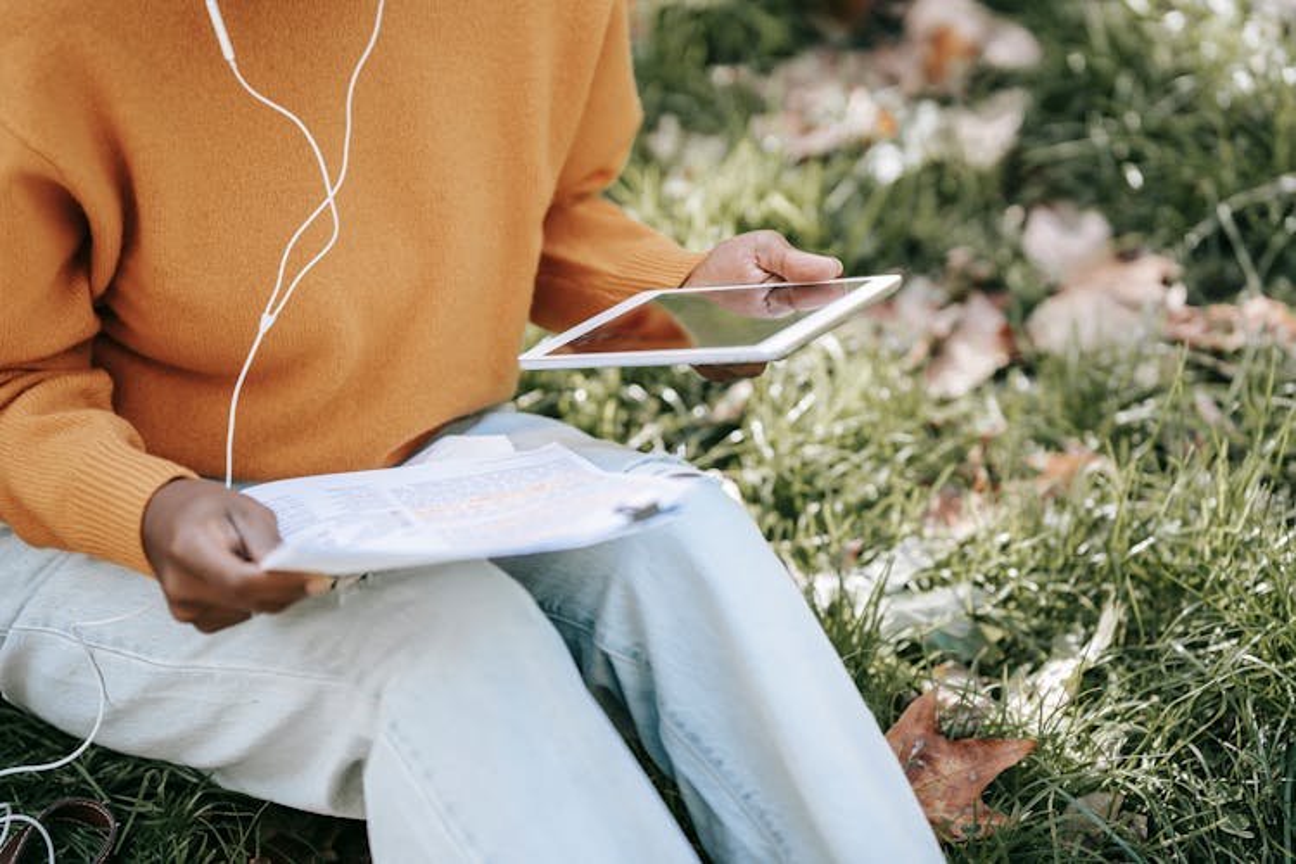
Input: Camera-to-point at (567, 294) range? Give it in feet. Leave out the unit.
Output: 5.7
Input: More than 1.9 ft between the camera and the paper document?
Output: yes
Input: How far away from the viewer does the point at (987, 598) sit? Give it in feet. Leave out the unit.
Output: 5.9
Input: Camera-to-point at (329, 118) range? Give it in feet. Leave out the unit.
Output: 4.8
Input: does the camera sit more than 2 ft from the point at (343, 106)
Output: yes
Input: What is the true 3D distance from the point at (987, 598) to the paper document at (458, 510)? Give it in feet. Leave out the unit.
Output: 2.1
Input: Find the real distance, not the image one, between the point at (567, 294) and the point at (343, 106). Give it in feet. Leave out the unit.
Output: 1.1
